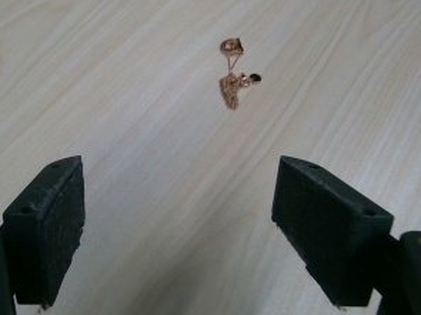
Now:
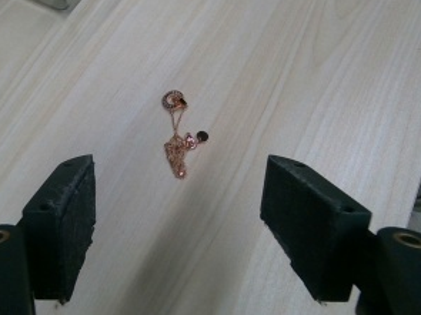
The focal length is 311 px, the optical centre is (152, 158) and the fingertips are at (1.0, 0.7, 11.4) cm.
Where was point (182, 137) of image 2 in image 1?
[237, 75]
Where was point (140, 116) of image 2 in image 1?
[199, 55]
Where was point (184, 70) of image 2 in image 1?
[243, 25]
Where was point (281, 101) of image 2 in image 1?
[332, 59]
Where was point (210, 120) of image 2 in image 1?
[264, 66]
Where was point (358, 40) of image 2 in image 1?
[409, 19]
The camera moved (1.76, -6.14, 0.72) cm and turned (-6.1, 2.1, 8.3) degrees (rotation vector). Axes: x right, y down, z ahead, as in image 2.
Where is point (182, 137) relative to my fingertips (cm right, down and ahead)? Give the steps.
In image 1: (237, 75)
Lens distortion: small
With the camera's turn undone = (237, 75) rotated by (6.1, -2.1, -8.3) degrees = (212, 28)
Parallax in y = 28 - 137 = -109 px
Pixels from centre = 28 - 158 = -130 px
Depth = (focal length * move down - pixels from centre * move ahead) / parallax = (311 * (-6.14) - (-130) * 0.72) / (-109) = (-1909.54 - (-93.6)) / (-109) = -1815.94 / (-109) = 16.7 cm
Right of the camera = (x - centre x) * depth / focal length = (182 - 152) * 16.7 / 311 = 1.6 cm
Down from the camera = (y - centre y) * depth / focal length = (137 - 158) * 16.7 / 311 = -1.1 cm
Offset = (right, down, depth) - fingertips = (1.6, -1.1, 16.7) - (1.0, 0.7, 11.4) = (0.6, -1.8, 5.3) cm
Between the fingers? no
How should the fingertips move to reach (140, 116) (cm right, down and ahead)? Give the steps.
In image 1: (199, 55)
Lens distortion: small
With the camera's turn undone = (199, 55) rotated by (6.1, -2.1, -8.3) degrees = (171, 12)
Parallax in y = 12 - 116 = -104 px
Pixels from centre = 12 - 158 = -146 px
Depth = (focal length * move down - pixels from centre * move ahead) / parallax = (311 * (-6.14) - (-146) * 0.72) / (-104) = (-1909.54 - (-105.12)) / (-104) = -1804.42 / (-104) = 17.4 cm
Right of the camera = (x - centre x) * depth / focal length = (140 - 152) * 17.4 / 311 = -0.7 cm
Down from the camera = (y - centre y) * depth / focal length = (116 - 158) * 17.4 / 311 = -2.3 cm
Offset = (right, down, depth) - fingertips = (-0.7, -2.3, 17.4) - (1.0, 0.7, 11.4) = (-1.7, -3.0, 6.0) cm
Between the fingers? no
